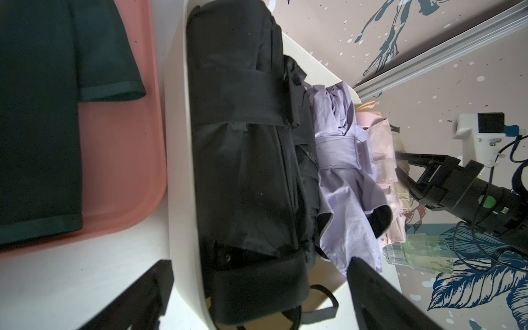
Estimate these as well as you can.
> I want to touch the black umbrella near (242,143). How should I move, in my own frame, in centimetres? A rough figure will do.
Left: 1 cm, then up: 5 cm, then forward: 3 cm.
